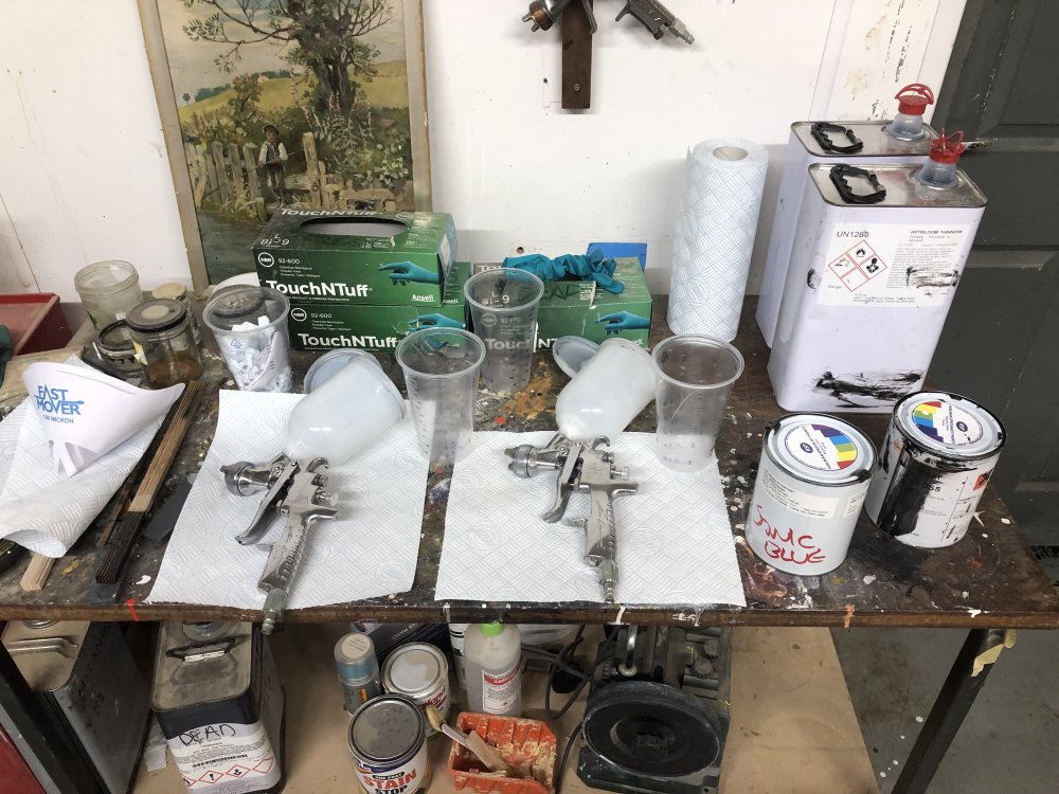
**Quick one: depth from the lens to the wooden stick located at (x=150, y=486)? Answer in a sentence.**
The camera is separated from the wooden stick located at (x=150, y=486) by 1.19 metres.

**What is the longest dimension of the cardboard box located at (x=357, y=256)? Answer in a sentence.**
At full length, the cardboard box located at (x=357, y=256) measures close to 0.24 metres.

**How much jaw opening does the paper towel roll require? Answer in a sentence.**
The paper towel roll is approximately 0.09 metres in width.

